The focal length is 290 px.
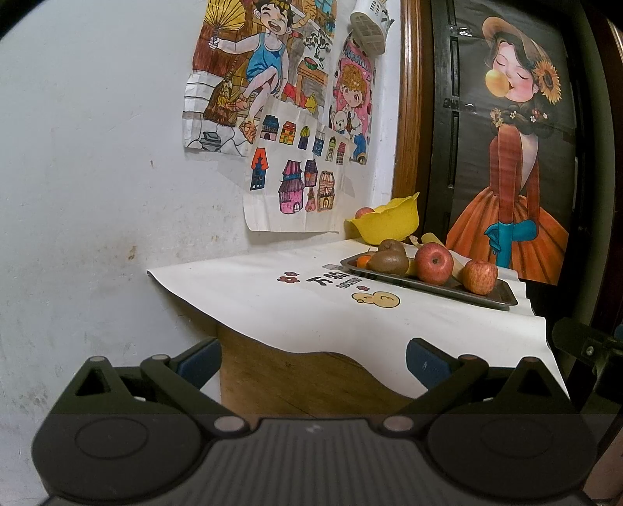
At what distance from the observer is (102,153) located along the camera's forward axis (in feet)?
0.848

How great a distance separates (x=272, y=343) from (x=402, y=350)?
0.378ft

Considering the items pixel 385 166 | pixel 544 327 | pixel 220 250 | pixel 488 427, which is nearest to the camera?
pixel 488 427

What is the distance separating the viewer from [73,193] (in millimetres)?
240

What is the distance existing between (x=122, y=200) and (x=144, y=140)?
8.3cm

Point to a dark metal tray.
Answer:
(491, 297)

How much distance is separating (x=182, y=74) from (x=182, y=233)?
23.9cm

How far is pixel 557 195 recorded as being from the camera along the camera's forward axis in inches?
34.31

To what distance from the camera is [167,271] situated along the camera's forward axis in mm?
355

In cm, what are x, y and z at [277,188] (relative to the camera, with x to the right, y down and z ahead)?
(-7.1, -15.8, 54.6)

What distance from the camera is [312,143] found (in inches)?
23.29

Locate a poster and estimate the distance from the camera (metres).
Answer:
[510, 155], 0.908 metres

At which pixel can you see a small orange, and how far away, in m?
(363, 261), 0.487 m

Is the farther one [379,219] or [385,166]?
[385,166]

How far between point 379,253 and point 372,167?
0.556 m

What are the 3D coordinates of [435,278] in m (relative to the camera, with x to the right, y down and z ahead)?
(0.197, 0.015, 0.440)

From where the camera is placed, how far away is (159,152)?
0.326 metres

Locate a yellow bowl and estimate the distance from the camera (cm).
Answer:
[389,222], 71.1 cm

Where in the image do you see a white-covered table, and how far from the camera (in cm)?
[296,307], 31.6 cm

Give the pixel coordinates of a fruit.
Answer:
(363, 212)

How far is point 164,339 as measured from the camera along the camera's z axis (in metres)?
0.395

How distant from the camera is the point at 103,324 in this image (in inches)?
12.04

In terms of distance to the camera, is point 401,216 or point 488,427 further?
point 401,216
